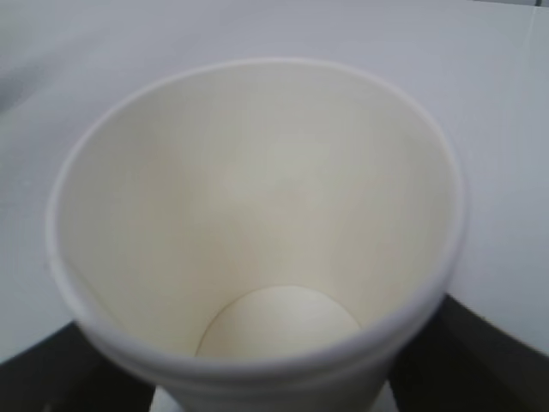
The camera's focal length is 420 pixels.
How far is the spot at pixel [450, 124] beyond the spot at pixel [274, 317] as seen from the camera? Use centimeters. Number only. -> 7.3
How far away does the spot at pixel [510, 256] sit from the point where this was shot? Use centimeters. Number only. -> 15.8
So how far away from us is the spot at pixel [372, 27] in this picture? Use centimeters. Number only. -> 31.9
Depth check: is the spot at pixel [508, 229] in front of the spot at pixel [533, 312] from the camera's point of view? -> No
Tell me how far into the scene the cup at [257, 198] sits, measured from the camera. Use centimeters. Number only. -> 12.8
